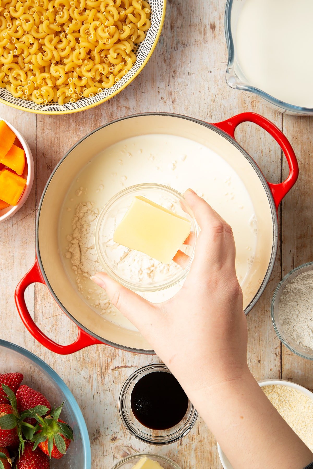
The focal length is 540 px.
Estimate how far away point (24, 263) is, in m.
0.592
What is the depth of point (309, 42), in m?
0.539
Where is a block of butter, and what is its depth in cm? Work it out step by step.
Position in the image: (152, 230)
Endpoints: (121, 221), (184, 239)
Size in the image = √((184 - 121)² + (239 - 221)²) = 66 px
Real size ≈ 6.2 cm
Distance from the camera = focal length × real size / size in the image = 540 × 6.2 / 66 = 50.7 cm
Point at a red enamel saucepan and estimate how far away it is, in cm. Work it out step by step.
Position in the image: (90, 150)
Endpoints: (17, 304), (282, 133)
Size in the image = √((282 - 17)² + (304 - 133)²) = 315 px
Real size ≈ 32.1 cm
Distance from the camera = focal length × real size / size in the image = 540 × 32.1 / 315 = 55.0 cm
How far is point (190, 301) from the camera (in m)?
0.455
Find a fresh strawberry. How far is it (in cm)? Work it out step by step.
Position in the image: (53, 434)
Endpoints: (52, 409), (55, 458)
Size in the image = √((55 - 52)² + (458 - 409)²) = 49 px
Real size ≈ 4.9 cm
Distance from the camera = focal length × real size / size in the image = 540 × 4.9 / 49 = 54.0 cm
